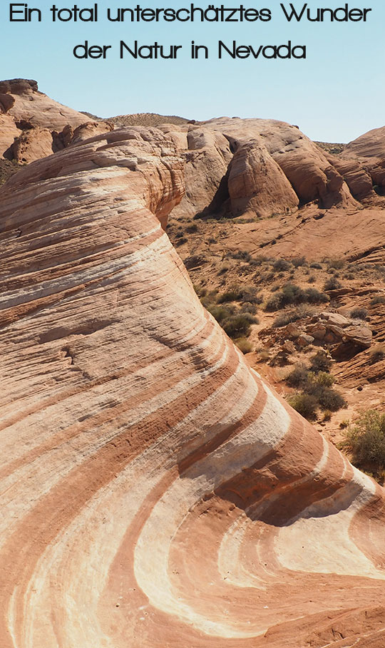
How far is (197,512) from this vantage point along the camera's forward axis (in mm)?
4940

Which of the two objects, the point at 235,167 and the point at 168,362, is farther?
the point at 235,167

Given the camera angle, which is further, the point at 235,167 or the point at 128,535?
the point at 235,167

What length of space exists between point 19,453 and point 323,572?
121 inches

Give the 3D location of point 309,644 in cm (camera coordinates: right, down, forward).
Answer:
(76, 209, 326)

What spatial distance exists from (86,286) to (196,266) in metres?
20.3

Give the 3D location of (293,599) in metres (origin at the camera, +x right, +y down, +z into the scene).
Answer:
(0.84, 2.29, 4.14)

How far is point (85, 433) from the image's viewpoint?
467cm

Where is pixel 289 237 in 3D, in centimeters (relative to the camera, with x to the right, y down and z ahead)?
(574, -519, 2871)

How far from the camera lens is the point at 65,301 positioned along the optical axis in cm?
545

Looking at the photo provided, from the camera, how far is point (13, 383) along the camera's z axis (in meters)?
4.77

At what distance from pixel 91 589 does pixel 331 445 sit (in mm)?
3522

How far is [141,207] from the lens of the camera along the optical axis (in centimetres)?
663

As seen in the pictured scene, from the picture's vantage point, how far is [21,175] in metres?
7.27

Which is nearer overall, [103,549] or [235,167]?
[103,549]

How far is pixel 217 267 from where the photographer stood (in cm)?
2504

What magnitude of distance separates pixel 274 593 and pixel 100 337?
2.94m

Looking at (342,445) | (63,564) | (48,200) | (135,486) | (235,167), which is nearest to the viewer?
(63,564)

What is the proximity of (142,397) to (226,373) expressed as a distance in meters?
1.10

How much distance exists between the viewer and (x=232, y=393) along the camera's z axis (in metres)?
5.52

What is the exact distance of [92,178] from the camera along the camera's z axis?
6437 mm

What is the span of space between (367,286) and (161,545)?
16767 mm

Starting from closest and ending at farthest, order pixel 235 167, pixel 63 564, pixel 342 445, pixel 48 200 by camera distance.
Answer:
pixel 63 564 → pixel 48 200 → pixel 342 445 → pixel 235 167
